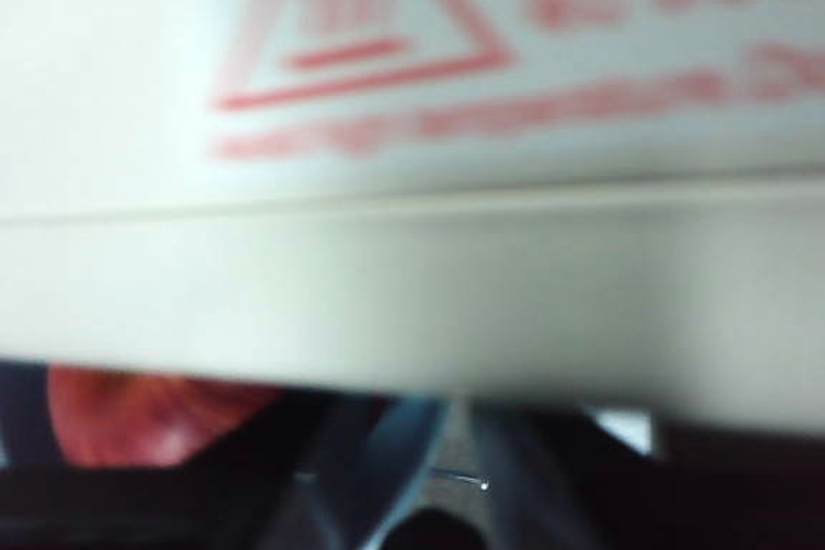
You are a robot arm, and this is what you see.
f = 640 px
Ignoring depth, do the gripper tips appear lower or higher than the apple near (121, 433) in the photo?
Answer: higher
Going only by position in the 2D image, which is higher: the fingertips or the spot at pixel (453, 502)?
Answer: the fingertips
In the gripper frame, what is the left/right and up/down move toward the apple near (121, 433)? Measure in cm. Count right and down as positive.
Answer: -7.1, 2.9
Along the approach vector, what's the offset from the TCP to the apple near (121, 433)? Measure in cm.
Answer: 0.9
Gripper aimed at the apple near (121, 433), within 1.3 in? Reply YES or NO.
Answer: NO
